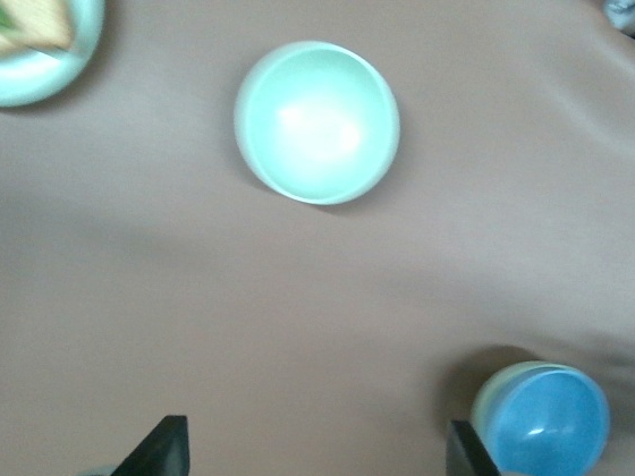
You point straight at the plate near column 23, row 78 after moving 0.28 m to the left and 0.22 m up.
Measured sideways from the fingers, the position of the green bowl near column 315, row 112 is 0.02 m to the left.
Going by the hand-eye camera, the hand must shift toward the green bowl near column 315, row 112 up.
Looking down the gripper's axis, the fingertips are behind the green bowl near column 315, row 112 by 0.27 m.
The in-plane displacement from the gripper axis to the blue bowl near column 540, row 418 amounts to 0.22 m to the right and 0.12 m down.
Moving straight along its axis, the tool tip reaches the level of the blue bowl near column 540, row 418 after 0.30 m.
